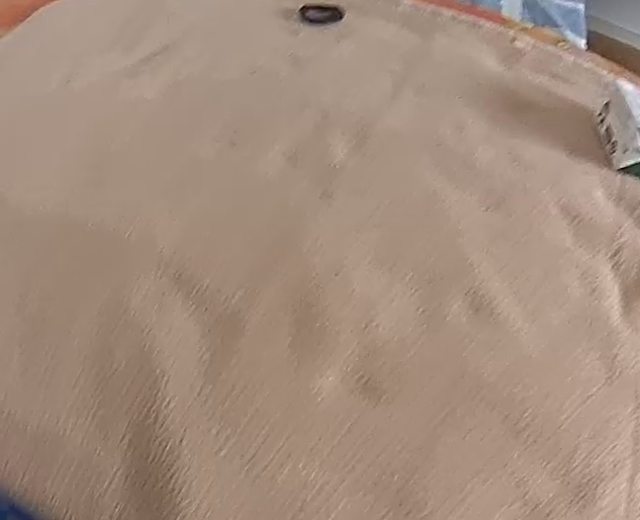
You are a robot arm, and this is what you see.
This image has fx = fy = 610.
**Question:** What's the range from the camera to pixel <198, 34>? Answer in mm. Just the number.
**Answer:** 461

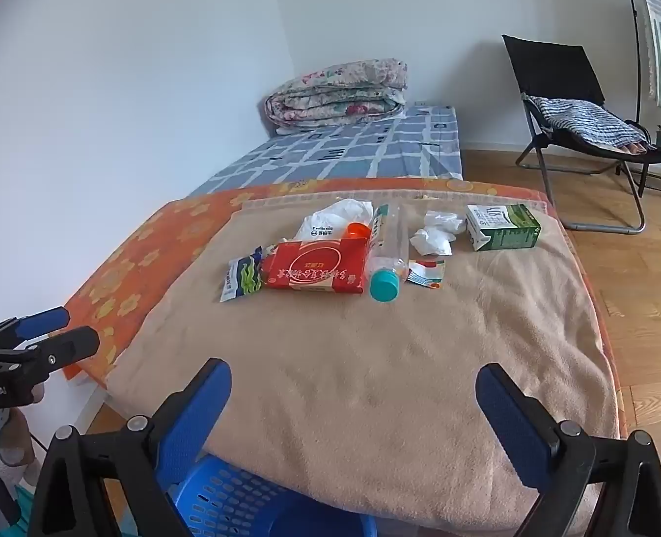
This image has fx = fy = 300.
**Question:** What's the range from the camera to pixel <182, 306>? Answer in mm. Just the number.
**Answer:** 454

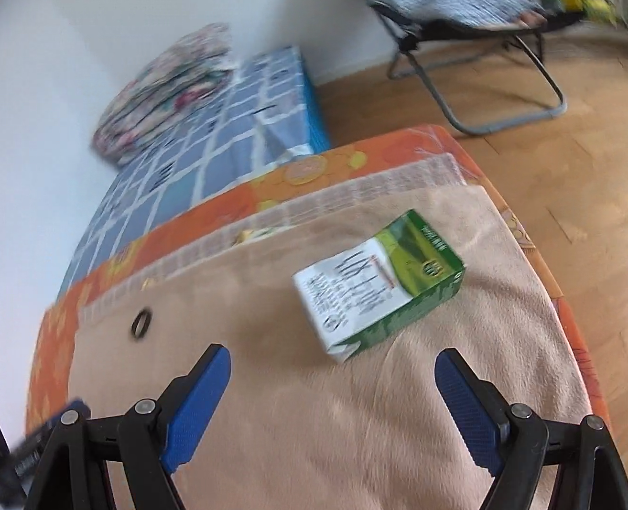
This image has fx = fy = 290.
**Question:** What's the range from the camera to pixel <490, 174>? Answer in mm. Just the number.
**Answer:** 661

